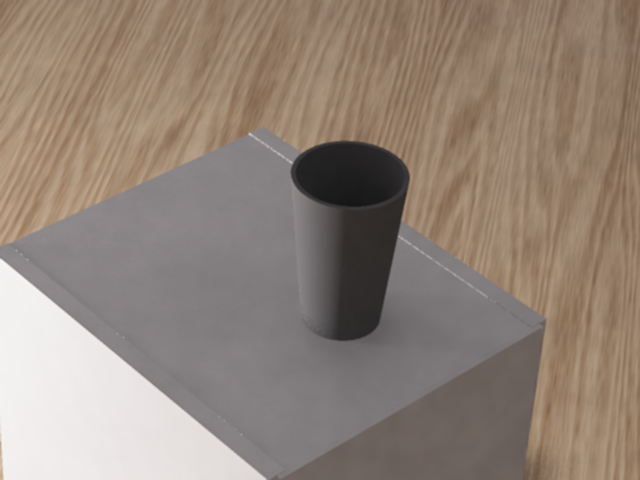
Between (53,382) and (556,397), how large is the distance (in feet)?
2.915

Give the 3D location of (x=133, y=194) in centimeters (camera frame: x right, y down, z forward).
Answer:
(-12.7, -3.1, 141.6)

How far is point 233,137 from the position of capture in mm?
2492

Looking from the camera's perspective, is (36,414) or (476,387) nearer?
(476,387)

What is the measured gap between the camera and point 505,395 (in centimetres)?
133.3

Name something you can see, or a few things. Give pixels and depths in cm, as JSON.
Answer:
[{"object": "cup", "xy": [346, 236], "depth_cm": 124.2}]

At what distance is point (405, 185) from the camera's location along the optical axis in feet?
4.100

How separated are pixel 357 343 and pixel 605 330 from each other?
97.5cm

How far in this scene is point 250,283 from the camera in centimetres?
134.4

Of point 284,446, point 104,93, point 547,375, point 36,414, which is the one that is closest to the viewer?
point 284,446

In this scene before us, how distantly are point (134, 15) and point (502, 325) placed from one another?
57.92 inches

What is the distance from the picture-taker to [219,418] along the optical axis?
4.063 ft

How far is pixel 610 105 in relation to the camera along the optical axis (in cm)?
258.8

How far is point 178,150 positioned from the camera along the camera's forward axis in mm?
2465

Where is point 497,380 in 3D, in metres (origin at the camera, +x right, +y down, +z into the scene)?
(0.113, 0.089, 1.317)

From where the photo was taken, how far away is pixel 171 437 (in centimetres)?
126.7

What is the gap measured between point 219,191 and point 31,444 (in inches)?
8.52

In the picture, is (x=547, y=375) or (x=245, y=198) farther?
(x=547, y=375)
